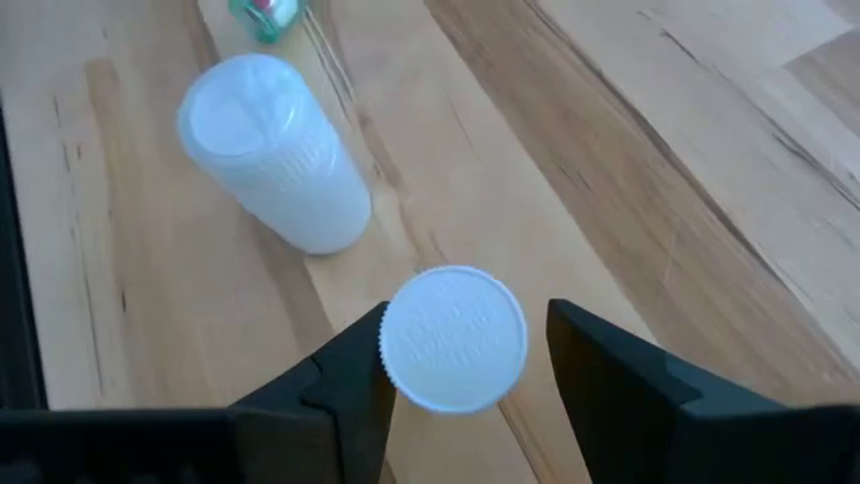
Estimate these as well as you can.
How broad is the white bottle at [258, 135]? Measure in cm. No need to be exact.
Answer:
3 centimeters
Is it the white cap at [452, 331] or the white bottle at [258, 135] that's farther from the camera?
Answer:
the white bottle
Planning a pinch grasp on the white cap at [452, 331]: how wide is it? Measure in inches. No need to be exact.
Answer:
1 inch
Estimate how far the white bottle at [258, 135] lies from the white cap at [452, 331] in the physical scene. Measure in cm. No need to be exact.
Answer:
6 centimeters
